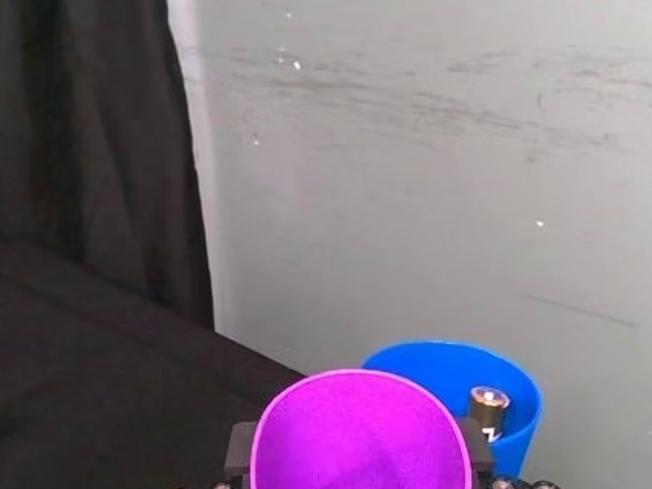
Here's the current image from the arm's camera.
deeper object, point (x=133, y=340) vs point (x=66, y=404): Point (x=133, y=340)
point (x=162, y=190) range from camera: 88.3 cm
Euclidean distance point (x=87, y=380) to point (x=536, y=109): 48.5 cm
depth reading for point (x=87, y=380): 51.7 cm
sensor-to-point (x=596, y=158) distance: 58.4 cm
